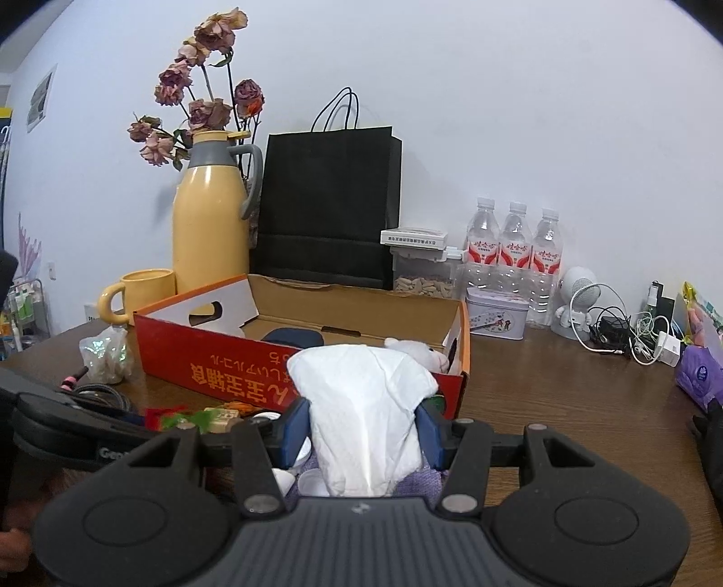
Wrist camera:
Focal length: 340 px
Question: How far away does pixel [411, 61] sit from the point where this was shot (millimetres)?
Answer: 525 mm.

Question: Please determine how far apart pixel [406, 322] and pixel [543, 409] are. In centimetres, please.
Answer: 21.7 cm.

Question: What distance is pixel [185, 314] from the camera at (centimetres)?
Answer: 36.9 cm.

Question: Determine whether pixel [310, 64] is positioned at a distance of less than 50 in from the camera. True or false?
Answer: True.

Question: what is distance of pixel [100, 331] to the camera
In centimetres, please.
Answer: 41.8 cm.

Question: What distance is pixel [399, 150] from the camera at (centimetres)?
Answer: 57.0 cm.

